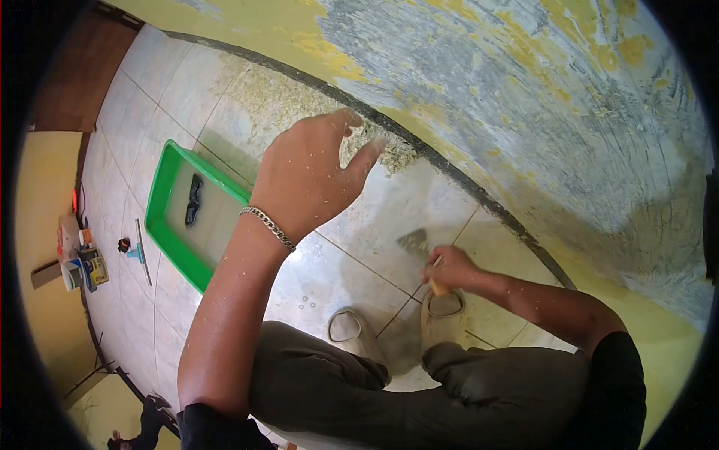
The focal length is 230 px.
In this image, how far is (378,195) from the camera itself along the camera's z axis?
0.54 meters

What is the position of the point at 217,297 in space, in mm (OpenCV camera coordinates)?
(-116, 55, 144)

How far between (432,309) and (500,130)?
1.449 ft

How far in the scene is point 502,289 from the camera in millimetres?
305

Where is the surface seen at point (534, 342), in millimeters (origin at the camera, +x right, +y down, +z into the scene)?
(552, 386, 549)

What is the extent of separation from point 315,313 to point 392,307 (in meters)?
0.21

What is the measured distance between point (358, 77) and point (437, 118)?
136mm

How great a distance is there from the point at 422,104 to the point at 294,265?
0.49 m

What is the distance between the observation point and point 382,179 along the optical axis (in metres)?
0.53

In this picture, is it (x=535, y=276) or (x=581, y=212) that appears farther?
(x=535, y=276)

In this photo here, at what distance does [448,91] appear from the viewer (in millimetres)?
197

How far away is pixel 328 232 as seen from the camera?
55.8cm

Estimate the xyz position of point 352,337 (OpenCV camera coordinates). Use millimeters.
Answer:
(-41, 278, 532)

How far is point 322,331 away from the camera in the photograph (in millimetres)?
589

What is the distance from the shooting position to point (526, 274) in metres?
0.54

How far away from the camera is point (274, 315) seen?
1.987 ft

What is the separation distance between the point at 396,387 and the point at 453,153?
642 millimetres

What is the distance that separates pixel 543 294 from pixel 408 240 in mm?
321

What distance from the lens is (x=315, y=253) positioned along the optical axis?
56.7 centimetres
